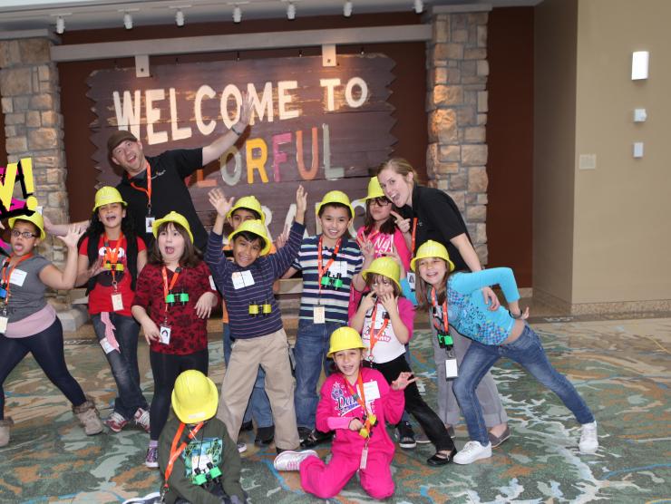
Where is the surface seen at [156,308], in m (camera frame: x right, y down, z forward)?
(-0.90, 0.28, 3.21)

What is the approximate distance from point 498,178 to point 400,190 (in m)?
3.56

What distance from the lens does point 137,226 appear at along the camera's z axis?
378 cm

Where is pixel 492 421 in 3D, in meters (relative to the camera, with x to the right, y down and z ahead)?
(0.82, 0.88, 3.34)

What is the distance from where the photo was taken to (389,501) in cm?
279

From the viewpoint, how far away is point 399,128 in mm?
6375

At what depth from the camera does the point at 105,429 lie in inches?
143

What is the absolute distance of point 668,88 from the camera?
5652mm

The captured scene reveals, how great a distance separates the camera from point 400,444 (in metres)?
3.34

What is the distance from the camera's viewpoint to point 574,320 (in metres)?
5.61

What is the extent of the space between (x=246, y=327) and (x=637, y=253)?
4155mm

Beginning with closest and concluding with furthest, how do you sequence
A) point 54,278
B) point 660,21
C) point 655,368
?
point 54,278 → point 655,368 → point 660,21

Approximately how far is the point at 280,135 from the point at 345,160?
2.21ft

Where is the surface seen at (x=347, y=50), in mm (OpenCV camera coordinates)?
(117, -1923, 6125)

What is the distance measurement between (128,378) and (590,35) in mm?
4671

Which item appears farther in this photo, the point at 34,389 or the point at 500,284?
the point at 34,389

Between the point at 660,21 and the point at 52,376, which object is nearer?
the point at 52,376

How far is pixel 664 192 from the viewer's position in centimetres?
577

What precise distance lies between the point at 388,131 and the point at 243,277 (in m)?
3.44

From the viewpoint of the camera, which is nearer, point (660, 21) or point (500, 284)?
point (500, 284)

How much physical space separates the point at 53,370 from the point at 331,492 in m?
1.73

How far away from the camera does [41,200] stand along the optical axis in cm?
597

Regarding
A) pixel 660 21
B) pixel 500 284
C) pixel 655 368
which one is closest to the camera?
pixel 500 284
